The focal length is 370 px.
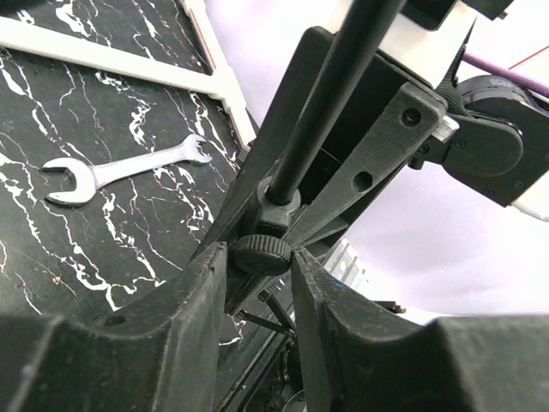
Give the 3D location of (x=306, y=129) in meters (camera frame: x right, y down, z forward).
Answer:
(0.010, -0.023, 0.114)

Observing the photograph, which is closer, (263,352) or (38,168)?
(38,168)

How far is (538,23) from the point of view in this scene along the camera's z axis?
0.444 m

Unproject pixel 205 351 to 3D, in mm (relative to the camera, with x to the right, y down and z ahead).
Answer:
(-18, 37, 93)

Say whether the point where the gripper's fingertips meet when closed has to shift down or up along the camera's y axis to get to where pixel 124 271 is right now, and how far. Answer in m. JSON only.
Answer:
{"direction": "down", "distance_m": 0.042}

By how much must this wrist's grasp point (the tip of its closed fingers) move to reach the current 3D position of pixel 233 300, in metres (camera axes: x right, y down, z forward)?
(-0.011, 0.023, 0.017)

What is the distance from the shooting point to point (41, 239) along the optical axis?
0.298 metres

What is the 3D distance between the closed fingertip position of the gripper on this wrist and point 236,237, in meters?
0.017

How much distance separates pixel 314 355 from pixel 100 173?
338mm

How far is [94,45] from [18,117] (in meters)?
0.123

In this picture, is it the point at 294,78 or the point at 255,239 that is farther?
the point at 294,78

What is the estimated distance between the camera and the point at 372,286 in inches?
27.62

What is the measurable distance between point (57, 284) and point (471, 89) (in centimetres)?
33.0

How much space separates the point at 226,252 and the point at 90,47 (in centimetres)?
36.1

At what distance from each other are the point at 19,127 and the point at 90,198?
8.7 centimetres

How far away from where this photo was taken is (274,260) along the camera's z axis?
0.141 m

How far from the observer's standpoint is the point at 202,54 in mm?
595

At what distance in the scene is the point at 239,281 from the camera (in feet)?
0.514

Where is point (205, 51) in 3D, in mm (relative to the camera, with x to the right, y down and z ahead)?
(-109, -243, 582)

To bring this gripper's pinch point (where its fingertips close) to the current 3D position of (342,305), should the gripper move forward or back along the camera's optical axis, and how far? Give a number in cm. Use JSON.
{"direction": "back", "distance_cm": 6.4}

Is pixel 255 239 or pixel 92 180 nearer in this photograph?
pixel 255 239

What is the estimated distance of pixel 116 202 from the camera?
0.365 meters

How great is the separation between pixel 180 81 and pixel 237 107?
0.101 m

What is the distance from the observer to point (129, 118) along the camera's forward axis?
0.422 m

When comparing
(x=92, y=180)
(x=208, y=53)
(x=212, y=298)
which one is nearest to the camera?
(x=212, y=298)

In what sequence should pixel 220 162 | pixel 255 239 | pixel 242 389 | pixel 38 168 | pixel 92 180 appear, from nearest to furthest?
pixel 255 239
pixel 38 168
pixel 92 180
pixel 242 389
pixel 220 162

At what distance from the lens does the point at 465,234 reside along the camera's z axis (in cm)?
58.3
